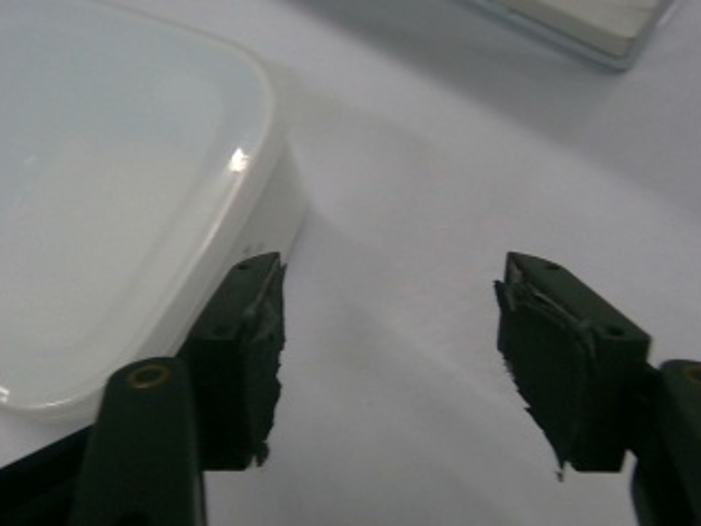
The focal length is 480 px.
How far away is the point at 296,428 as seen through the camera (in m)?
0.163

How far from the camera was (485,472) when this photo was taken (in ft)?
0.494

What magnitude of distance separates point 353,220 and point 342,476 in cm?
9.2

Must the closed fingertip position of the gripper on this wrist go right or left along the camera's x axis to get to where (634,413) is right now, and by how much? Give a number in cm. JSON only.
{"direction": "right", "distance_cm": 3.4}

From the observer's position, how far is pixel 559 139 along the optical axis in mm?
186

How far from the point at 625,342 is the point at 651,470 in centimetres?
1.8

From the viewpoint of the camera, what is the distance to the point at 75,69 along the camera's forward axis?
0.475ft

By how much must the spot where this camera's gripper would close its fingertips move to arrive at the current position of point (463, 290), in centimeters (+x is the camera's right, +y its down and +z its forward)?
(3.1, 0.3, 5.9)

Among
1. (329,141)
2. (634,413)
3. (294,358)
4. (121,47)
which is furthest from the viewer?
(329,141)

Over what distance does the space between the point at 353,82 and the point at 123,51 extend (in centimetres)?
9.6

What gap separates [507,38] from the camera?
205 millimetres

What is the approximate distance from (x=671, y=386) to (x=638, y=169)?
142 millimetres

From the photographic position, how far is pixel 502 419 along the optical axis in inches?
6.11

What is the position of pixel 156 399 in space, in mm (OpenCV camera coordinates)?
(-25, 18, 62)

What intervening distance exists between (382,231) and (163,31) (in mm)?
98

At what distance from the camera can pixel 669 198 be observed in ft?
0.567

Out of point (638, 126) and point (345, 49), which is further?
point (345, 49)

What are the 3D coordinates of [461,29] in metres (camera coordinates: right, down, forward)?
(0.049, -0.103, 0.209)

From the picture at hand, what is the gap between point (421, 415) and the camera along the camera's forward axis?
0.521ft

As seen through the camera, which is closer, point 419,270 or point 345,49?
point 419,270

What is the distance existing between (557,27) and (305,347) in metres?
0.163

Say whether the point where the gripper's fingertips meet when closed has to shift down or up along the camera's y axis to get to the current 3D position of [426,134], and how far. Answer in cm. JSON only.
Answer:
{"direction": "up", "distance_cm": 5.9}

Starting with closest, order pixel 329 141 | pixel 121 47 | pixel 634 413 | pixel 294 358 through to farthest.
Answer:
pixel 634 413
pixel 121 47
pixel 294 358
pixel 329 141

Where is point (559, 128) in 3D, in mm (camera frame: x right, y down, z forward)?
(83, -53, 188)

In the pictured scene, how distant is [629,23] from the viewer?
18.2 centimetres

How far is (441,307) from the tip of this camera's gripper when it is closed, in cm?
6.3

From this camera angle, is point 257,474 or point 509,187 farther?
point 509,187
